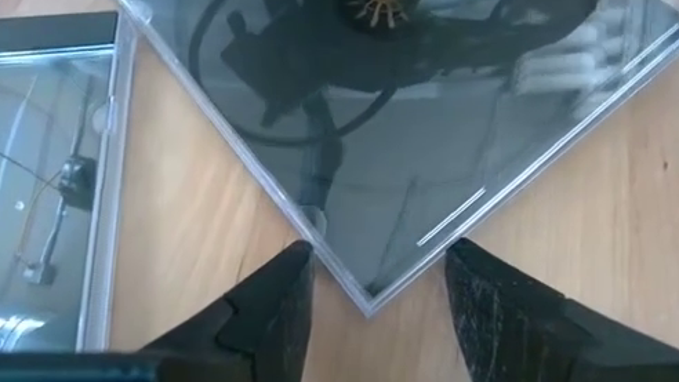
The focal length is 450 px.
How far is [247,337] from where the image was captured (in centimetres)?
6.3

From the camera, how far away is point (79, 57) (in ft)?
0.398

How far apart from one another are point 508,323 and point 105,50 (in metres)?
0.119

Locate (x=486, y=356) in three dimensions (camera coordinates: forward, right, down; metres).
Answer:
(0.086, 0.028, 0.032)

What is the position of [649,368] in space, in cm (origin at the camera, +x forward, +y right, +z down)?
(4.6, 3.3, 1.9)

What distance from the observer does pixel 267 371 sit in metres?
0.067

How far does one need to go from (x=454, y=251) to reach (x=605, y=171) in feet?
0.132

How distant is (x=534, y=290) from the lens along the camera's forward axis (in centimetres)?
7.7

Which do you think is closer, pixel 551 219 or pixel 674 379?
pixel 674 379

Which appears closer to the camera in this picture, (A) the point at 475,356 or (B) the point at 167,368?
(B) the point at 167,368

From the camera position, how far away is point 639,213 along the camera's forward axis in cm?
10.1

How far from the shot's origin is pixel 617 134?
105mm

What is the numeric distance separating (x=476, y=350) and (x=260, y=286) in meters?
0.046

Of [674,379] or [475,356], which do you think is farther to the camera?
[475,356]

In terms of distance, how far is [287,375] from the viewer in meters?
0.080

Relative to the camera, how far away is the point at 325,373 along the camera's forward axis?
0.296ft

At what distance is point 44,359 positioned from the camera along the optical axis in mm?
37

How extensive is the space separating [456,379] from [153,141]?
0.089 metres

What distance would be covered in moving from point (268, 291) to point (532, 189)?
64 mm

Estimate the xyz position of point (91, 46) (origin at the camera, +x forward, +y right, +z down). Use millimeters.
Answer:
(121, -67, -39)
